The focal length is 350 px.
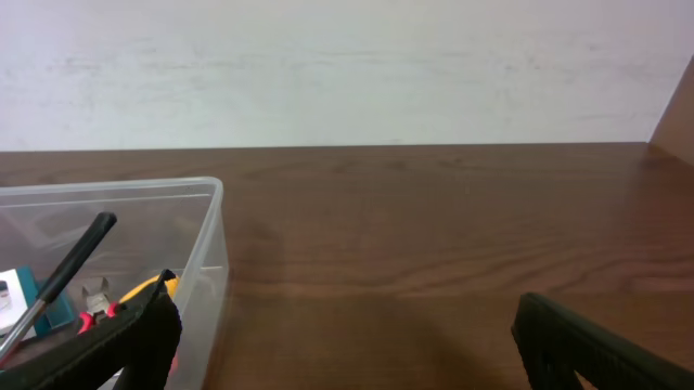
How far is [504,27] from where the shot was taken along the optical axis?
0.527m

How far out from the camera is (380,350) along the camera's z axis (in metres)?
0.276

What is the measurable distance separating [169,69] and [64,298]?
0.379 metres

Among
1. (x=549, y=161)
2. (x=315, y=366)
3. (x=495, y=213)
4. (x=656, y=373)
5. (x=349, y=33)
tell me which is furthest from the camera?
(x=549, y=161)

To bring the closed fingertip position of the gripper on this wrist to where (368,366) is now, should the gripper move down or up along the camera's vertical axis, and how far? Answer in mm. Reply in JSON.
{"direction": "down", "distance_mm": 96}

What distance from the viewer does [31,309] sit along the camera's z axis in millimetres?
268

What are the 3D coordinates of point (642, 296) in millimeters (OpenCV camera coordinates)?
(273, 94, 318)

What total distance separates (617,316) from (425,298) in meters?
0.162

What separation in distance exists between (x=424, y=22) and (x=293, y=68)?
0.211 meters

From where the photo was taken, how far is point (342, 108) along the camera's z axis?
58.8 cm

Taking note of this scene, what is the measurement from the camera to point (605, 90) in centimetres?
58.0

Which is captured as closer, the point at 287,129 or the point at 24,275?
the point at 24,275

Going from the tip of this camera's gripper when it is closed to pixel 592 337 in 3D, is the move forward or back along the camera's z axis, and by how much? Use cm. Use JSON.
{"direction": "back", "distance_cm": 2.5}

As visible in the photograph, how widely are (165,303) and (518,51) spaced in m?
0.611

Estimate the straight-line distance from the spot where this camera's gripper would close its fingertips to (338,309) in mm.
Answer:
227

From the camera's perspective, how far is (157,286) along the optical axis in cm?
29.0

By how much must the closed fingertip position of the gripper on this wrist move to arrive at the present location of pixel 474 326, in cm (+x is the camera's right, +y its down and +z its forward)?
(11.0, 7.7, 19.9)

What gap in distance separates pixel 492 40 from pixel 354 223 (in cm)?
36.5

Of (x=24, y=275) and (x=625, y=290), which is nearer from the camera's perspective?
(x=24, y=275)

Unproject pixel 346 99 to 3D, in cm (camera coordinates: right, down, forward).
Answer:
(0.4, -15.6, 57.9)

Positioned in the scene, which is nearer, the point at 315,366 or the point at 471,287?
the point at 315,366

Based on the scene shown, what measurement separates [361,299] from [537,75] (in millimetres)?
482

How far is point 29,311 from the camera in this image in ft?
0.878

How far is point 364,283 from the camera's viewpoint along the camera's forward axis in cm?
33.8

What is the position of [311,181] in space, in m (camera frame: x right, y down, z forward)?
(-0.047, -0.018, 0.515)

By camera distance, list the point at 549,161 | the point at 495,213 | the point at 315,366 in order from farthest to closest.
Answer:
the point at 549,161 → the point at 495,213 → the point at 315,366

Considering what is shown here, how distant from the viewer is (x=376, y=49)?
0.540 metres
